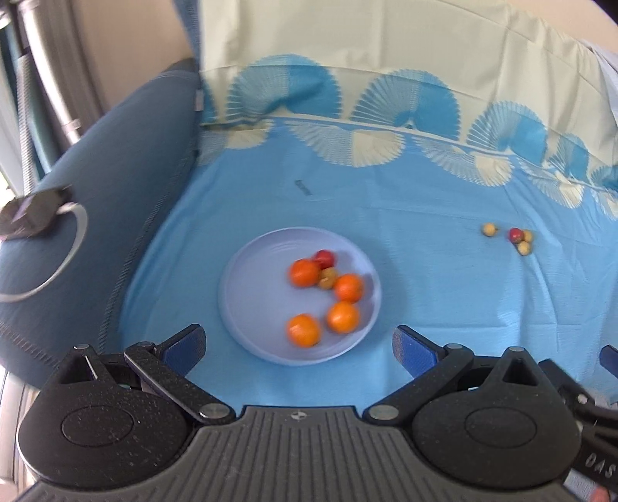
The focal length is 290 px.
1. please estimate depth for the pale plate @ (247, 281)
0.369 metres
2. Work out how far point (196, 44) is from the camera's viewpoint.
0.503 metres
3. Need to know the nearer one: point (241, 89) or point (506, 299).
point (506, 299)
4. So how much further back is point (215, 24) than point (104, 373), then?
0.379 metres
